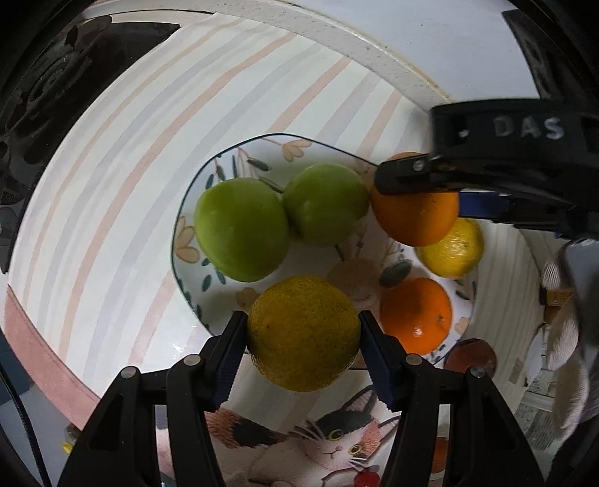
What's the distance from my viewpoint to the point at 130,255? About 14.3 centimeters.
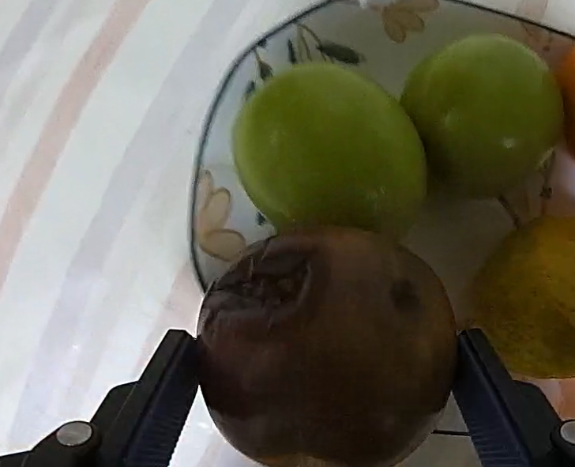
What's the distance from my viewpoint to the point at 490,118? About 12.8 centimeters.
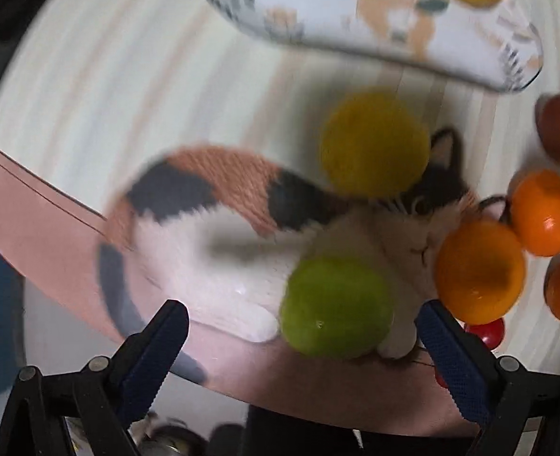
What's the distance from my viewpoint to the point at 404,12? About 15.5 centimeters.
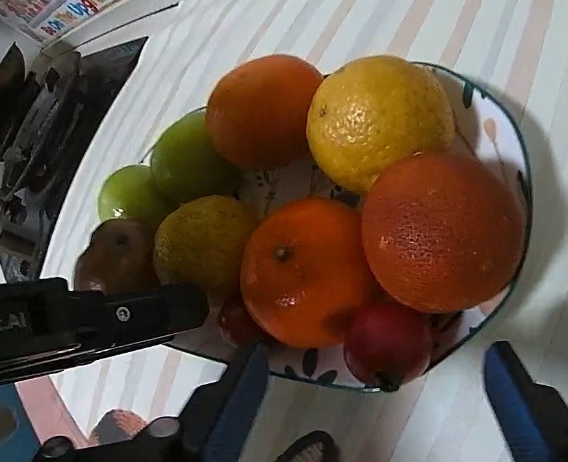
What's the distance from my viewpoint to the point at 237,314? About 17.7 centimeters.
